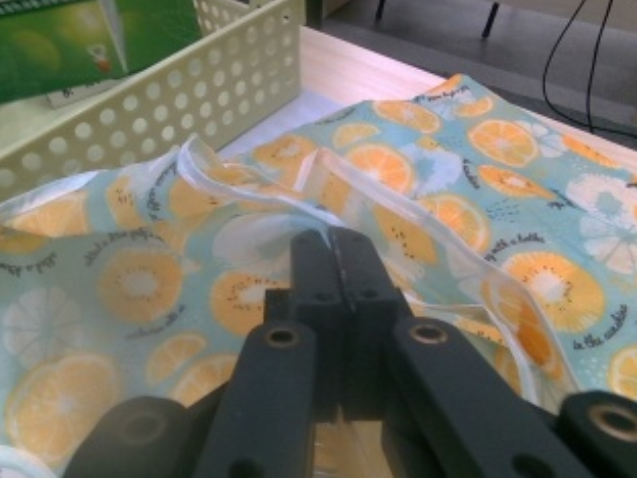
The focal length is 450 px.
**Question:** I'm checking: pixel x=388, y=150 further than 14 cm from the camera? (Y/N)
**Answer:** Y

